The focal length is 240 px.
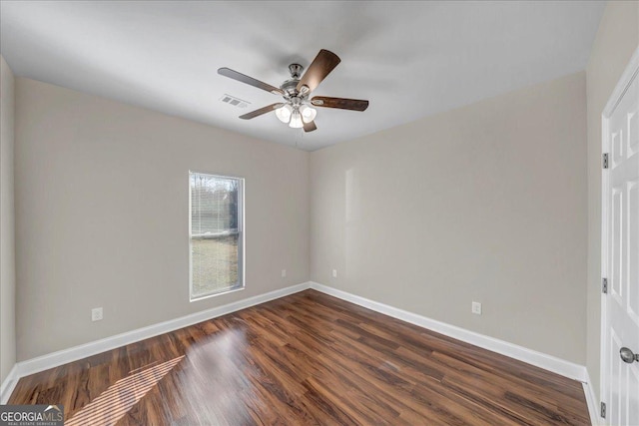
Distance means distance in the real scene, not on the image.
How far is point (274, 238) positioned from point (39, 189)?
262cm

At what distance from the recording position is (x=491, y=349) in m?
2.44

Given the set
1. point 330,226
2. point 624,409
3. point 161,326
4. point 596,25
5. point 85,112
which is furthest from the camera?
point 330,226

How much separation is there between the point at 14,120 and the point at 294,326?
10.8ft

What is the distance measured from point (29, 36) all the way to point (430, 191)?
359 centimetres

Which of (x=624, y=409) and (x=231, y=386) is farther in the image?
(x=231, y=386)

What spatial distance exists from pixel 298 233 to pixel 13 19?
359 centimetres

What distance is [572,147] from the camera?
2.01m

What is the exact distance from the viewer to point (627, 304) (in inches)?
45.1

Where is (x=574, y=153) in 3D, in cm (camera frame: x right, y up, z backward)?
(212, 50, -200)

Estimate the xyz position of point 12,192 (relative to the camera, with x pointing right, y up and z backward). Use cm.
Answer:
(-255, 17, -201)

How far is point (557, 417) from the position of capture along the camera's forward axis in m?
1.65

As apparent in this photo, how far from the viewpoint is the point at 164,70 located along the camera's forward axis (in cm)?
196

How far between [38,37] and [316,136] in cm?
271

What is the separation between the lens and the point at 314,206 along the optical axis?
445 centimetres

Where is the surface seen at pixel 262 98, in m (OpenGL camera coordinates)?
(-0.58, 1.15, -2.42)

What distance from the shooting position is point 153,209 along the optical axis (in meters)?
2.78

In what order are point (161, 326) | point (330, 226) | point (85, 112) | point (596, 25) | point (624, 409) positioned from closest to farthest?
point (624, 409) < point (596, 25) < point (85, 112) < point (161, 326) < point (330, 226)

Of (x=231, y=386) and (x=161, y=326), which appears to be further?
(x=161, y=326)

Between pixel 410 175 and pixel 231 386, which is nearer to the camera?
pixel 231 386

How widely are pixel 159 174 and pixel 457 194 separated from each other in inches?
135

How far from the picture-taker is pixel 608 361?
1.42 metres

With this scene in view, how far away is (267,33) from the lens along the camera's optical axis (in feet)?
5.14
